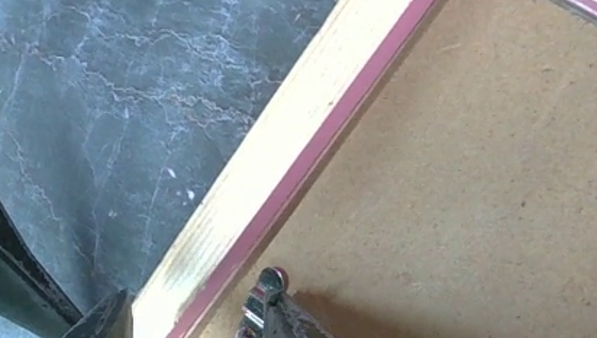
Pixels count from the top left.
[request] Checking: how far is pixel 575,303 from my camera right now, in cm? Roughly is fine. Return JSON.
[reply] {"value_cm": 12}
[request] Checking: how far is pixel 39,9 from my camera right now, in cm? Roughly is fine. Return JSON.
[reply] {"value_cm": 24}
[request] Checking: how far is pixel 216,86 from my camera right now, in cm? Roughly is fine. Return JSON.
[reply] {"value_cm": 19}
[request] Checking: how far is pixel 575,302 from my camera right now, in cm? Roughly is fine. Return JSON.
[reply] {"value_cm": 12}
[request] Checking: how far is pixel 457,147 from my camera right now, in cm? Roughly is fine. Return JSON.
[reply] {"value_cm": 14}
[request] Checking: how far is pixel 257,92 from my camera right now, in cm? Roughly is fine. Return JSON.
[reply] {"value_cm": 18}
